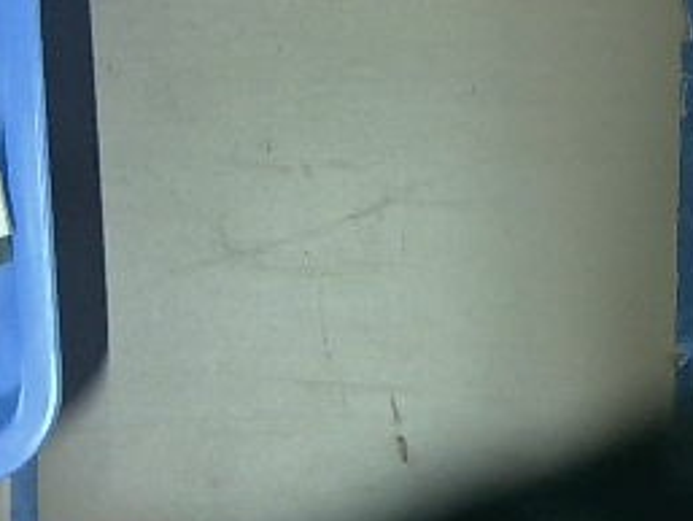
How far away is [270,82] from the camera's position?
1.467ft

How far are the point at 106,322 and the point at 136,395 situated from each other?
0.028 metres

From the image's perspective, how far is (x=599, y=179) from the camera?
433 mm

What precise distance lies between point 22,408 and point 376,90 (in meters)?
0.161

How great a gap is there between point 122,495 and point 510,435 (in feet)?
0.469

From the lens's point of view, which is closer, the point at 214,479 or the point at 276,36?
the point at 276,36

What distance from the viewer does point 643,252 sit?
434 mm

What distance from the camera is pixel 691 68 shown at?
1.380 ft

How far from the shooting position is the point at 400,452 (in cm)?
46.2

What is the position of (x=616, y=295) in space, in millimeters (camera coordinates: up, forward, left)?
(-13, 439, -95)

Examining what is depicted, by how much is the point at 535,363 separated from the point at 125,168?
162 millimetres

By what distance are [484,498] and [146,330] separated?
0.135 m

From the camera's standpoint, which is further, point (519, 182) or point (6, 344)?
point (6, 344)

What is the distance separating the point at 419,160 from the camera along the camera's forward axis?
443mm

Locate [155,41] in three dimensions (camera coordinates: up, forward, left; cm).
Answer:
(7.8, 45.2, 6.8)

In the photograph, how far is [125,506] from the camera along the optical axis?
0.482 m

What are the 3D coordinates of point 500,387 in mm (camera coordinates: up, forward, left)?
(-45, 451, -55)

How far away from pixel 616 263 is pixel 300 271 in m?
0.113

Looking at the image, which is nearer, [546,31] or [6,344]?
[546,31]

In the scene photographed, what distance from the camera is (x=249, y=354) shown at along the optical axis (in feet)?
1.525

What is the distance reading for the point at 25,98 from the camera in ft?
1.431
